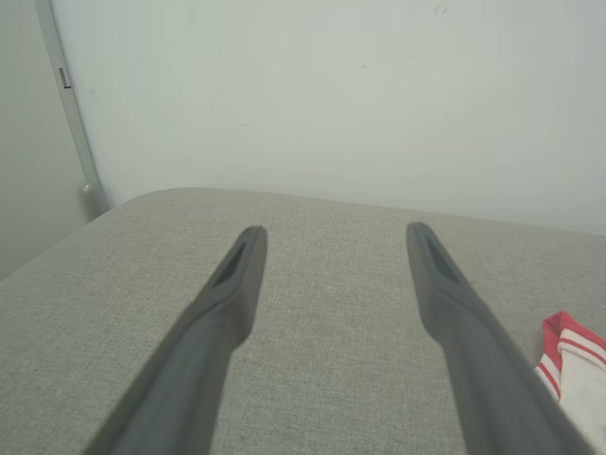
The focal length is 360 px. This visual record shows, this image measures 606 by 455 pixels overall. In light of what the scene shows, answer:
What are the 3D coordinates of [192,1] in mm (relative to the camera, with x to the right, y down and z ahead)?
(-181, -370, 586)

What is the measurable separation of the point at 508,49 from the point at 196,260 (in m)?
0.525

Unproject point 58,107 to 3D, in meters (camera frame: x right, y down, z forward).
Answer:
(-0.460, -0.228, 0.716)

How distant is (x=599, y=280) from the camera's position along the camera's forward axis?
32.1cm

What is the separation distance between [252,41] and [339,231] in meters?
0.384

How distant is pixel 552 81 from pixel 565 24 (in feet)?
0.265

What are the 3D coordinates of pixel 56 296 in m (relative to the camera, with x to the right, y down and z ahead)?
(-0.210, 0.059, 0.334)

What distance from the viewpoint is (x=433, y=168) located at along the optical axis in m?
0.609

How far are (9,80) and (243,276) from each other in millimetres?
756

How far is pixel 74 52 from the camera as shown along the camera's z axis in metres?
0.694

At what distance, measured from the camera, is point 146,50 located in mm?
652

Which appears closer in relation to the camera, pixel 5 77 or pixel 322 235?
pixel 322 235

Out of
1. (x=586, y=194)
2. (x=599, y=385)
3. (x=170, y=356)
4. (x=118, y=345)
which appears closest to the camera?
(x=170, y=356)

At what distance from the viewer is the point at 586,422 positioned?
201 mm

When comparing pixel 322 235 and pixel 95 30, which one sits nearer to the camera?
pixel 322 235

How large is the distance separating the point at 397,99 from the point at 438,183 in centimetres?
16.9

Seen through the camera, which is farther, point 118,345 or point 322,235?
point 322,235

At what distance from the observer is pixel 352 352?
0.262 m

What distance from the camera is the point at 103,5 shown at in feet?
2.069

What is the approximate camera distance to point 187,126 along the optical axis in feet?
2.323

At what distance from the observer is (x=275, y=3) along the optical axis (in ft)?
1.812

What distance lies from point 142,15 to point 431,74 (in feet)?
1.636

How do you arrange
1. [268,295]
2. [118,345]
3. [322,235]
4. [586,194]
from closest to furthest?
1. [118,345]
2. [268,295]
3. [322,235]
4. [586,194]
